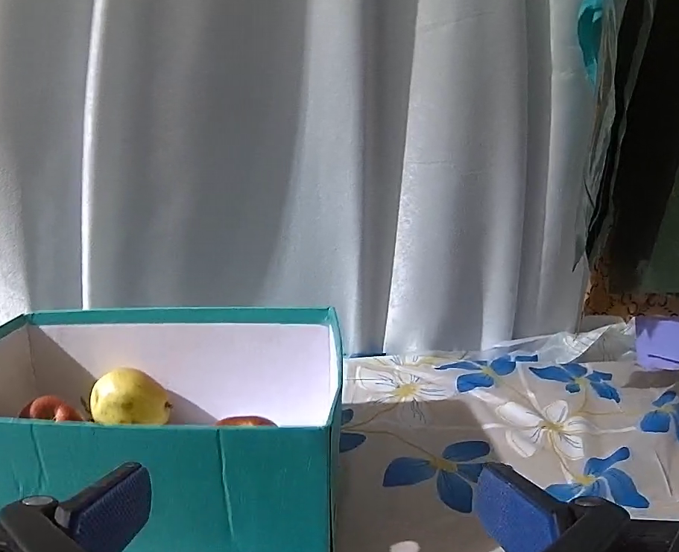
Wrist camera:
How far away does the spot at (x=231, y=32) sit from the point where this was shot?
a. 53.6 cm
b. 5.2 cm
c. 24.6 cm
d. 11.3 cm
a
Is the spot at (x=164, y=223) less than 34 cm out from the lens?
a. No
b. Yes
a
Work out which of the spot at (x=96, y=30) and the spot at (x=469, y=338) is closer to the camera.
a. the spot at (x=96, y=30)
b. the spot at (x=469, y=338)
a
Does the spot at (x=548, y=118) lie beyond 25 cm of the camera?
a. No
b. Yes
b
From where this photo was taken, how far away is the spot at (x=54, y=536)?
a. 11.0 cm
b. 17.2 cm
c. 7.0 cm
c
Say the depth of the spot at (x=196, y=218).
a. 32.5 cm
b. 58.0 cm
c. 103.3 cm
b
